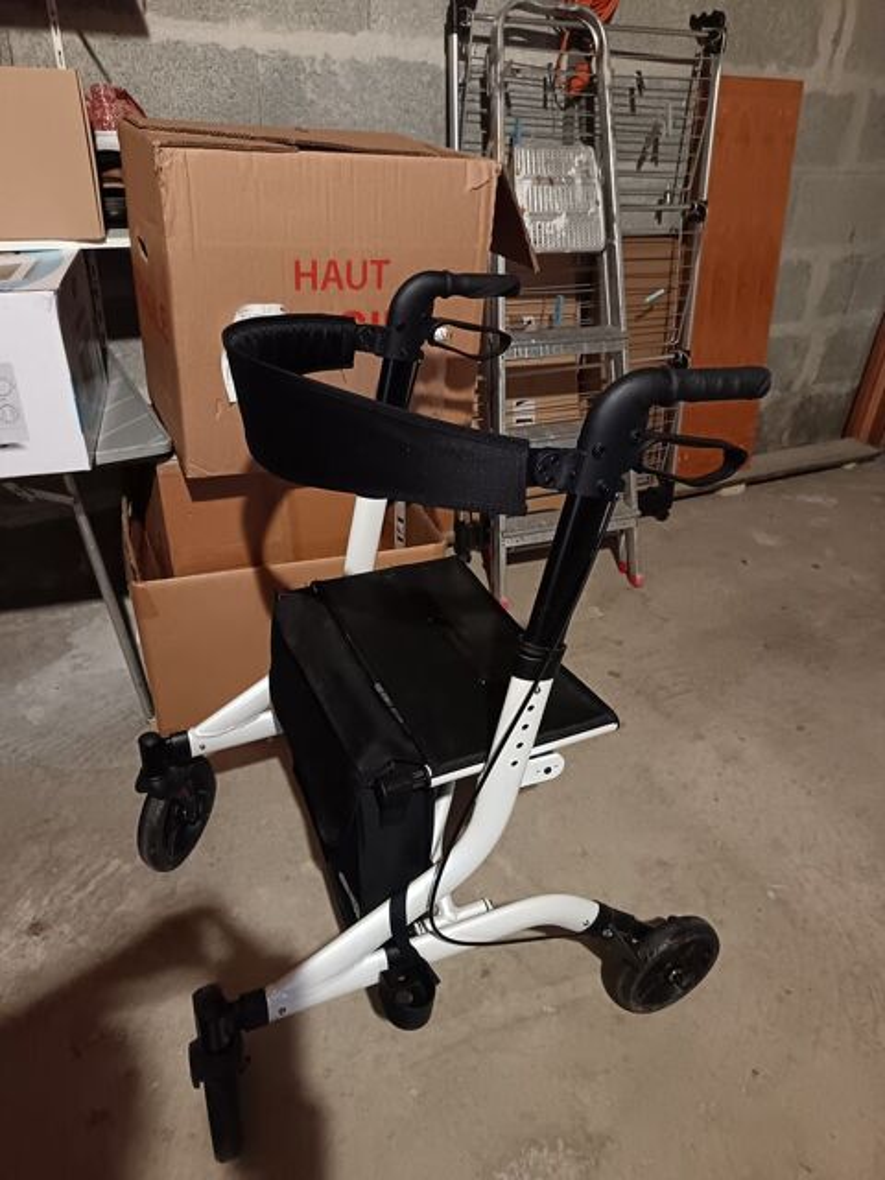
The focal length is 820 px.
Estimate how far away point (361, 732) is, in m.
1.069
